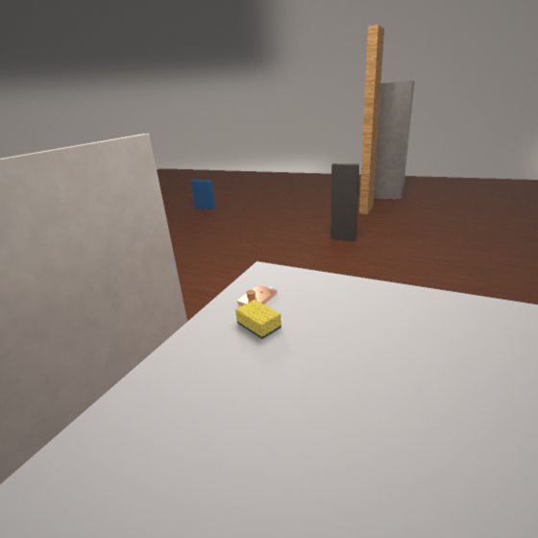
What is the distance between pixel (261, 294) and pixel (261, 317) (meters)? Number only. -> 0.14
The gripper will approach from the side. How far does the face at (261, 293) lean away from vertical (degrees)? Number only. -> 89
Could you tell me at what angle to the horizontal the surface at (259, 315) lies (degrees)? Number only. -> 0
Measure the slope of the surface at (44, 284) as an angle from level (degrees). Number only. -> 90
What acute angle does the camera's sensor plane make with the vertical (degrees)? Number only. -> 26
